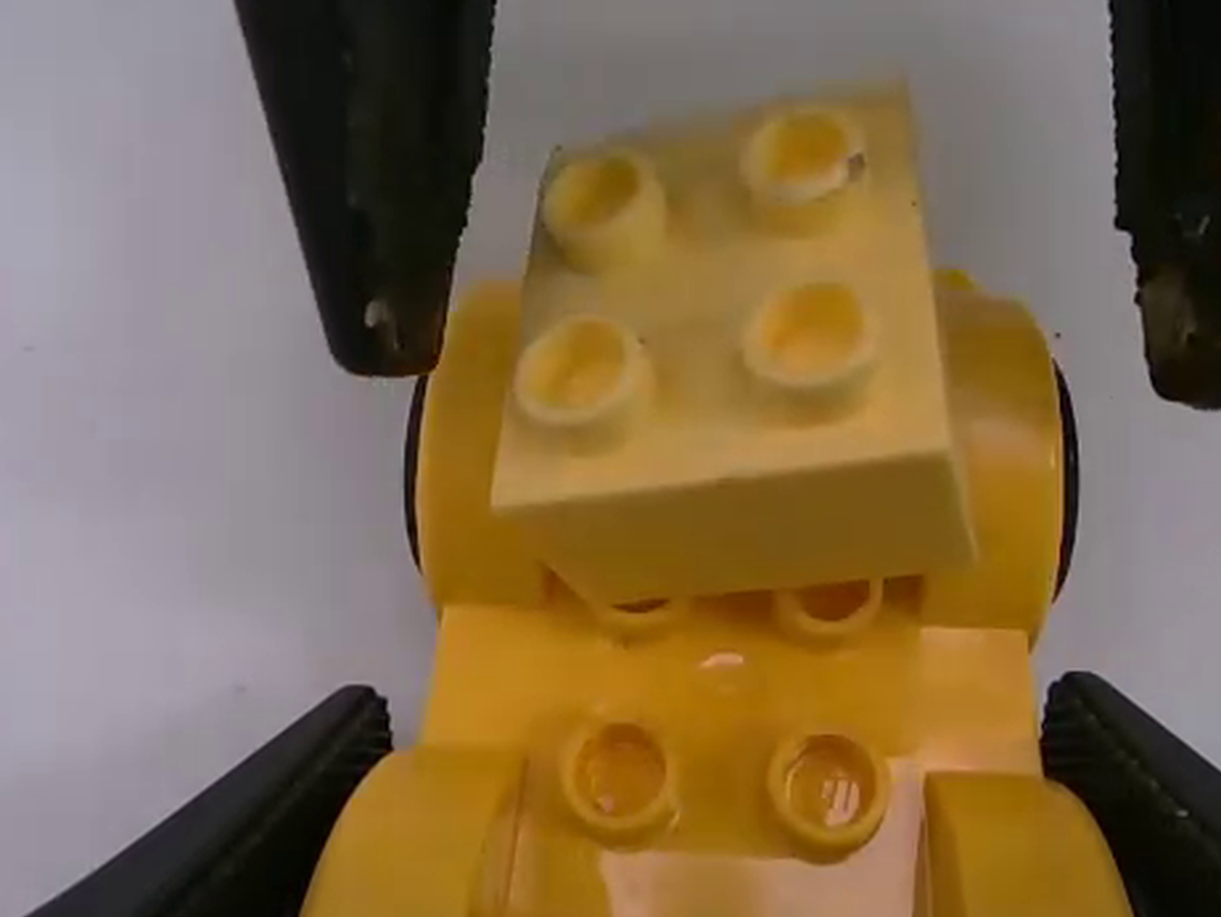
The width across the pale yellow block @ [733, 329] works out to 3.1 centimeters.
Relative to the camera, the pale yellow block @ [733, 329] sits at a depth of 7.8 centimeters.
